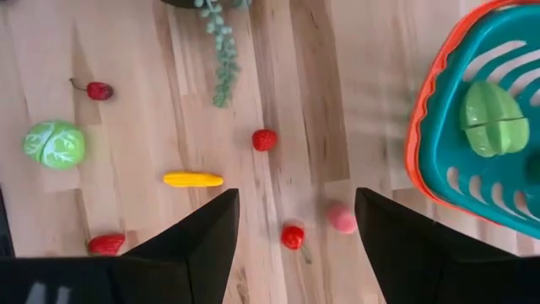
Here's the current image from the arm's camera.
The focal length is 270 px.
remaining TCP advance to the small red berry at pixel column 265, row 136:
17.7 centimetres.
remaining TCP advance to the pink ball:
14.3 centimetres.
claw alignment to the pink ball:
Right 5.7 centimetres, down 10.8 centimetres.
L/R offset from the gripper to the small red berry at pixel column 265, row 136:
Left 2.2 centimetres.
